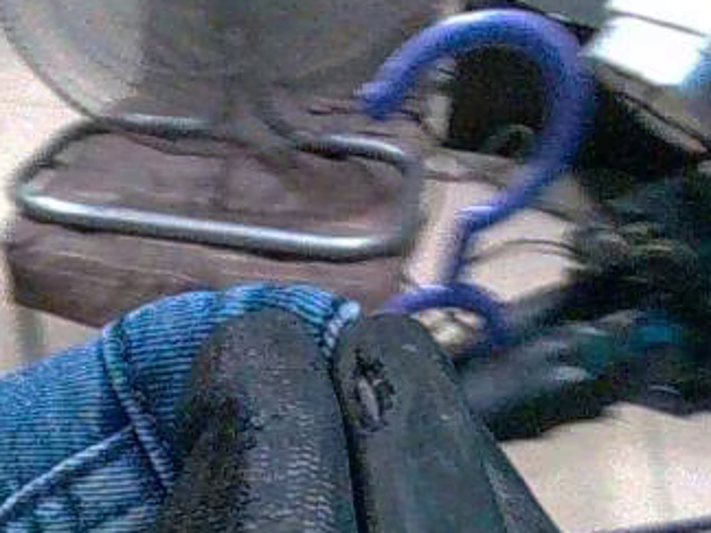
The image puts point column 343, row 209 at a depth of 947mm.
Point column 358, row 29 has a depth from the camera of 868mm.
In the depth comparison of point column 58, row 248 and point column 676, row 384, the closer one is point column 676, row 384.
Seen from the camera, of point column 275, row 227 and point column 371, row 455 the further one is point column 275, row 227.
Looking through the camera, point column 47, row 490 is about 104mm away.
